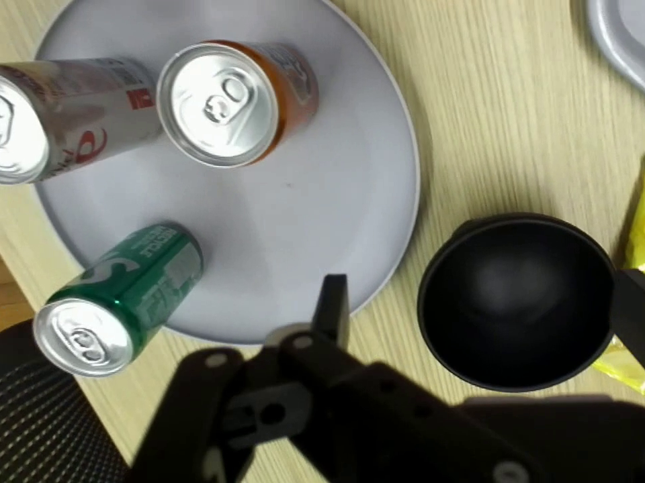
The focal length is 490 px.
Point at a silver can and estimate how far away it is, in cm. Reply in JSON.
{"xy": [50, 115], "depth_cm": 22.9}
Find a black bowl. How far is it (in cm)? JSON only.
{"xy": [513, 304], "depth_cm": 35.1}
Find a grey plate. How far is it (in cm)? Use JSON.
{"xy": [298, 217], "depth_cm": 34.7}
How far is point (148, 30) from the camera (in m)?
0.306
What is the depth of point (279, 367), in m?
0.110
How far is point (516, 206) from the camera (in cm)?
33.8
